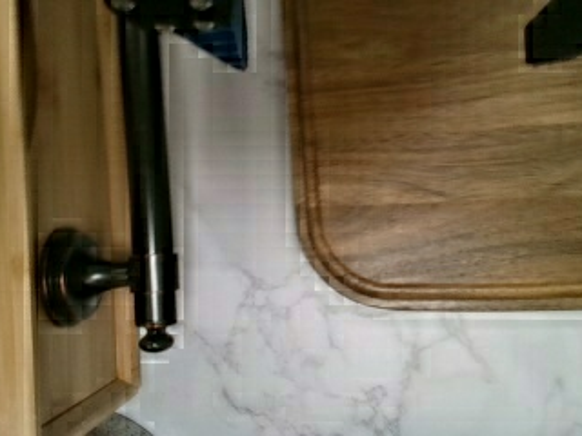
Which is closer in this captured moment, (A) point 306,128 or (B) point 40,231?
(B) point 40,231

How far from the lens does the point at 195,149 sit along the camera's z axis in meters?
0.37

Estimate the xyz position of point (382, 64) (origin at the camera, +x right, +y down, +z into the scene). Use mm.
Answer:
(56, -94, 344)

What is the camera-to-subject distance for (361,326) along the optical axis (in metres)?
0.36

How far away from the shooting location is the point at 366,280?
0.34 metres

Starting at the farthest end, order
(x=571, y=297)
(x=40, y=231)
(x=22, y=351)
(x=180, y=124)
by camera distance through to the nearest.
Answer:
(x=180, y=124) > (x=571, y=297) > (x=40, y=231) > (x=22, y=351)

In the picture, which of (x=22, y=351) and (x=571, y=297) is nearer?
(x=22, y=351)

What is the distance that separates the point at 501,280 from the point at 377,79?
0.14 meters

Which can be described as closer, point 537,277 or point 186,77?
point 537,277

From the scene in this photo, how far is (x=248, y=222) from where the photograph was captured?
1.196 ft

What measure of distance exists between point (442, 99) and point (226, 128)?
13.7cm

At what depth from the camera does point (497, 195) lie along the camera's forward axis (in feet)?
1.09

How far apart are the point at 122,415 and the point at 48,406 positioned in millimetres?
114

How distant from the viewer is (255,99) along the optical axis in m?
0.37

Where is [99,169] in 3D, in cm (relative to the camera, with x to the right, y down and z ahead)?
(-11.6, -2.9, 33.5)

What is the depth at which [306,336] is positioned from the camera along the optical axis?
14.13 inches

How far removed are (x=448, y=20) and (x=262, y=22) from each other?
116 millimetres

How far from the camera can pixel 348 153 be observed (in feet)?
1.13

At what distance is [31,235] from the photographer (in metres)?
0.25

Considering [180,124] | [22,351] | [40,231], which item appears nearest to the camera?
[22,351]

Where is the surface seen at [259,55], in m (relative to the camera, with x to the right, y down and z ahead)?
(-0.021, -0.107, 0.366)

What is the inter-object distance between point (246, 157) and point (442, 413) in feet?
0.66

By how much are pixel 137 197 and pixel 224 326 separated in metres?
0.12
